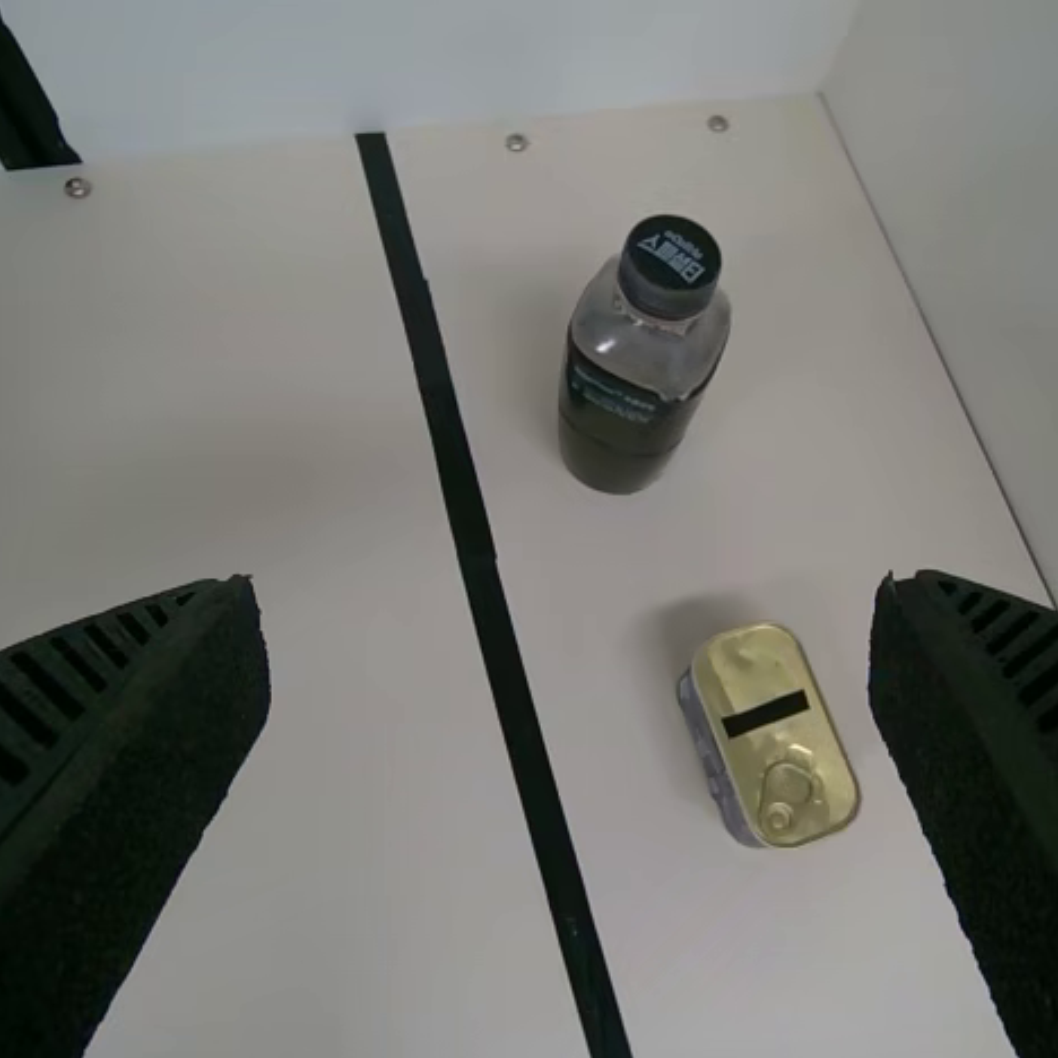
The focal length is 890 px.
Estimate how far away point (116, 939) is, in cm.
8.0
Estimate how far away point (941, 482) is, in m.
0.53
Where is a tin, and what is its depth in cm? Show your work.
Position in the image: (772, 735)
Edge pixels: (723, 634), (806, 842)
Size in the image = sqrt((806 - 723)^2 + (842 - 634)^2) = 224 px
True size: about 9.9 cm
Distance from the camera = focal length * true size / size in the image = 890 * 9.9 / 224 = 39.3 cm
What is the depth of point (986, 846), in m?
0.08
